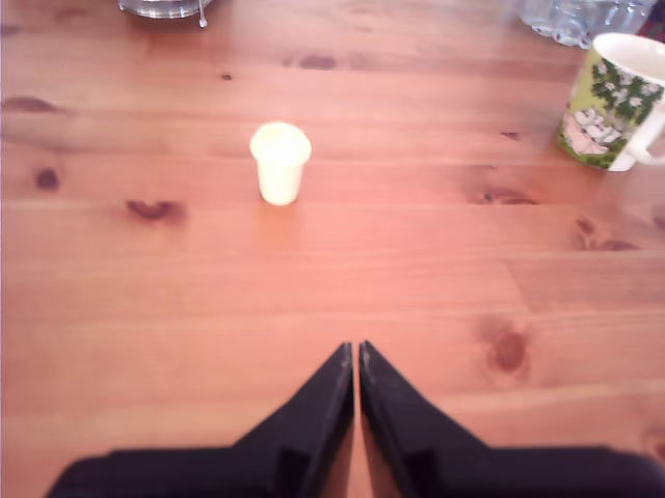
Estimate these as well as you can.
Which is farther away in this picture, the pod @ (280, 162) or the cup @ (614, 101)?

cup

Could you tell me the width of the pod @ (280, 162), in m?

0.03

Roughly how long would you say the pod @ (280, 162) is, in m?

0.05

